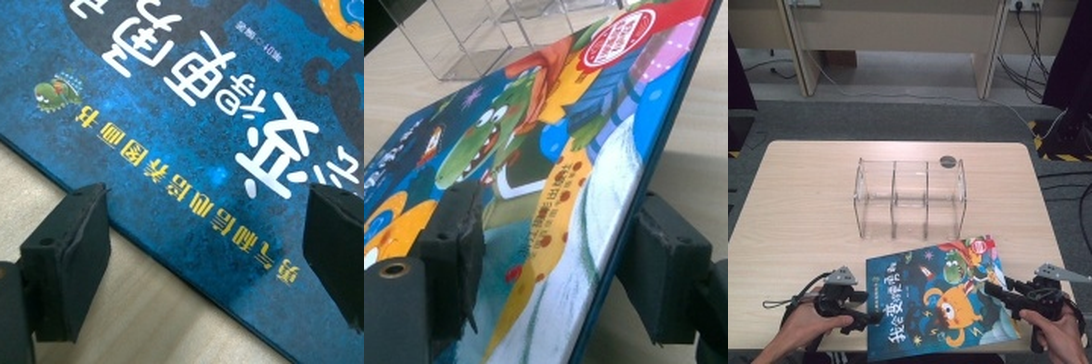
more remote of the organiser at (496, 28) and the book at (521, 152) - The organiser
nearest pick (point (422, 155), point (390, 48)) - Point (422, 155)
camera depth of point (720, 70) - 21.6 centimetres
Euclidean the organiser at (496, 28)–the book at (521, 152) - 30.4 centimetres
